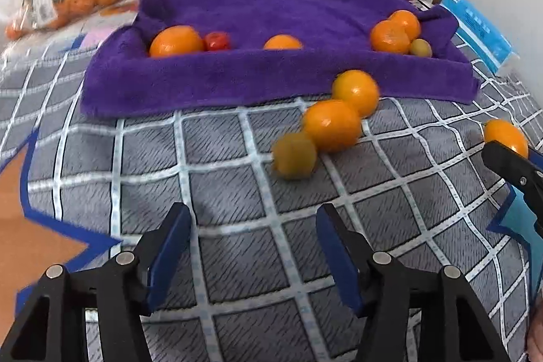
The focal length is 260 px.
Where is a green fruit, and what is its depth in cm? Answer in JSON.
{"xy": [295, 154], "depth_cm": 13.2}
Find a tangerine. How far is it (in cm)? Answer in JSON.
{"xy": [332, 122], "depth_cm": 13.9}
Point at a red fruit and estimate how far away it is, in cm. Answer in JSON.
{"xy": [216, 40], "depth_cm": 18.8}
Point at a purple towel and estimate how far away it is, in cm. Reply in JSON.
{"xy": [330, 13], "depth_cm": 27.4}
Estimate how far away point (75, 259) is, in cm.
9.7
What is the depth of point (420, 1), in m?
0.34
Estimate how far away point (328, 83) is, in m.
0.17
